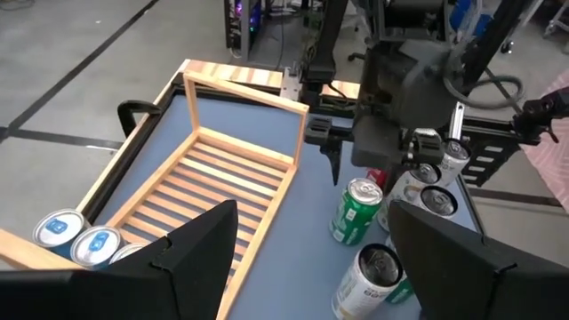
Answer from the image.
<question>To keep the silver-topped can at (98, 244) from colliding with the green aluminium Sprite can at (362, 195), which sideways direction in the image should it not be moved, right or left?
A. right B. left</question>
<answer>A.</answer>
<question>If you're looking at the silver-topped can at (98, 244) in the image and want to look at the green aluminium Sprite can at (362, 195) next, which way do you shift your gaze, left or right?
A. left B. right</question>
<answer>B.</answer>
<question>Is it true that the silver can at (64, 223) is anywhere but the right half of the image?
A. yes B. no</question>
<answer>A.</answer>
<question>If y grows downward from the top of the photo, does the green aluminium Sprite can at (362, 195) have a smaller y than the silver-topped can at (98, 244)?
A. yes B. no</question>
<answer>A.</answer>
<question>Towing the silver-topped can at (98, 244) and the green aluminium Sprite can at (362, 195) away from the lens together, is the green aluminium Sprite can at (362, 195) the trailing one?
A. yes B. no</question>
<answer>B.</answer>
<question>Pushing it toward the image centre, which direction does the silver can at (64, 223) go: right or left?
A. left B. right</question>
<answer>B.</answer>
